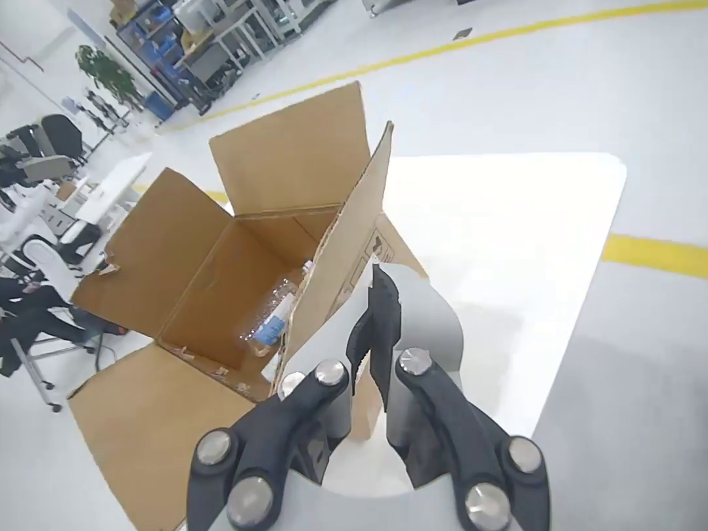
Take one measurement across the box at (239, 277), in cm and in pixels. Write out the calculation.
Actual size ≈ 40.7 cm
Opposite edges: (85, 438), (367, 144)
Size in the image = √((367 - 85)² + (438 - 144)²) = 407 px
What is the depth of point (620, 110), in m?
1.194
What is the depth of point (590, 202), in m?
0.397
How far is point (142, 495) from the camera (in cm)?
23.8
